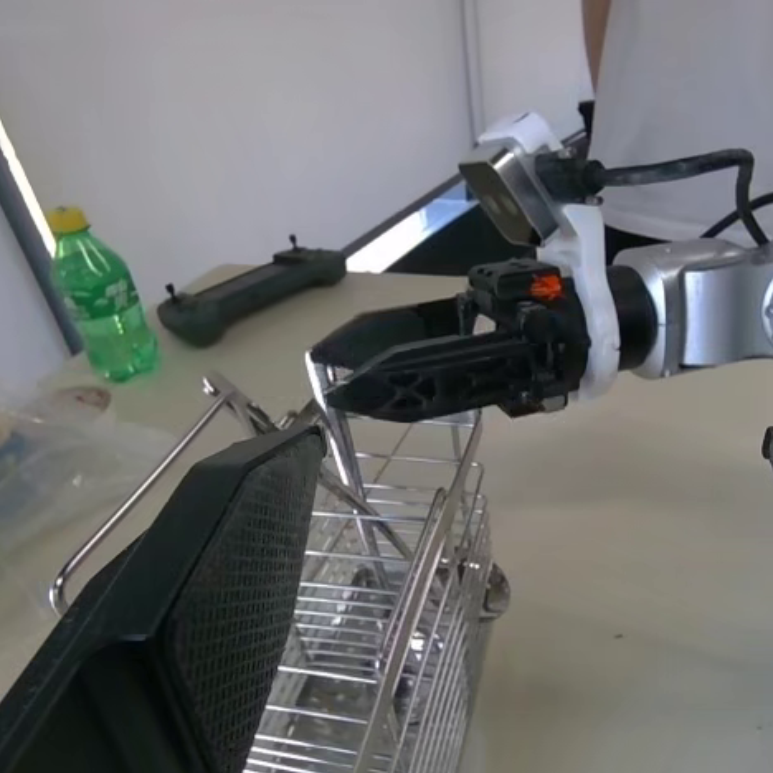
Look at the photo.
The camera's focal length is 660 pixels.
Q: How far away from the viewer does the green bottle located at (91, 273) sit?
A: The green bottle located at (91, 273) appears at a camera distance of 57.3 centimeters.
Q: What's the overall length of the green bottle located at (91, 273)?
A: Tip to tip, the green bottle located at (91, 273) measures about 15.8 centimeters.
